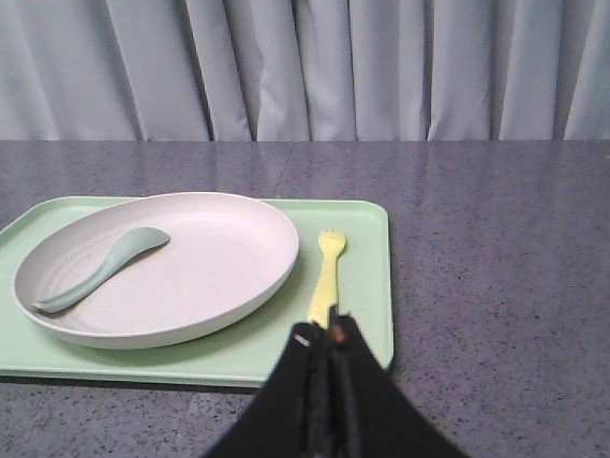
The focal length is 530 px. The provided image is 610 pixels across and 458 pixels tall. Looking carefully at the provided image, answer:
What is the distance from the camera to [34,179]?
687 mm

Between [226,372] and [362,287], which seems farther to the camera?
[362,287]

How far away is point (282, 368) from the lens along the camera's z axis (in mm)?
91

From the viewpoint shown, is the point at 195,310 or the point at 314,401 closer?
the point at 314,401

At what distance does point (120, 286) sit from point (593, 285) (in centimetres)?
38.6

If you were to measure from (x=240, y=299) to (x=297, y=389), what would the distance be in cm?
34.4

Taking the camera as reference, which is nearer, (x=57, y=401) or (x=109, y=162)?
(x=57, y=401)

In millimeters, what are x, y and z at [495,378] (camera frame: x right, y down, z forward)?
(123, 96, 342)

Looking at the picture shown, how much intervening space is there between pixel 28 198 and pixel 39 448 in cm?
39.9

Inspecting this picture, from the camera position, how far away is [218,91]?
0.77m

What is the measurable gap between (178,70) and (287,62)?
15.7 cm

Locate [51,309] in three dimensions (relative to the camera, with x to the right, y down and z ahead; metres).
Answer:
(-0.190, 0.060, 0.406)

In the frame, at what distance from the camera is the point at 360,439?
0.232 ft

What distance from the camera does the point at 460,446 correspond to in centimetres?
29.9

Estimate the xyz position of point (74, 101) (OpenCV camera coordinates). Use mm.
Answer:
(-348, -193, 805)

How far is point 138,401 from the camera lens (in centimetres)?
34.0

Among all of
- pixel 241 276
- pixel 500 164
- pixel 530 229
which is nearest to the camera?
pixel 241 276

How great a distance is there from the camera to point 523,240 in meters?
0.49

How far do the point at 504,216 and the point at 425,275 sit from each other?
145 millimetres

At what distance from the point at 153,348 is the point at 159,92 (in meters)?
0.50

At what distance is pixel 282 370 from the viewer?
9.1 centimetres

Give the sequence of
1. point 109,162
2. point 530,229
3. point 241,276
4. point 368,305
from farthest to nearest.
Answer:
1. point 109,162
2. point 530,229
3. point 241,276
4. point 368,305

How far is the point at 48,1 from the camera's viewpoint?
736mm
